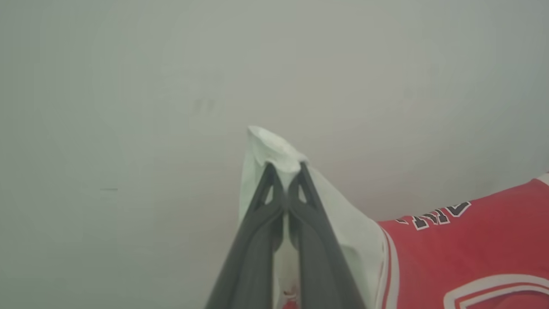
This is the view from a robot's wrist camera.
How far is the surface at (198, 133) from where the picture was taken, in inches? Roughly 12.8 in.
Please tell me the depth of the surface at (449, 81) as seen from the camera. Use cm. 36.0 cm.
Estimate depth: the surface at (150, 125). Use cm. The surface at (150, 125) sits about 31.2 cm away.
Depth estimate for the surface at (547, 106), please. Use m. It's about 0.420 m away.
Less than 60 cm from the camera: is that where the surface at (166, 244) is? yes
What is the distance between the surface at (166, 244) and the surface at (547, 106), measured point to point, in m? They're about 0.659 m apart.
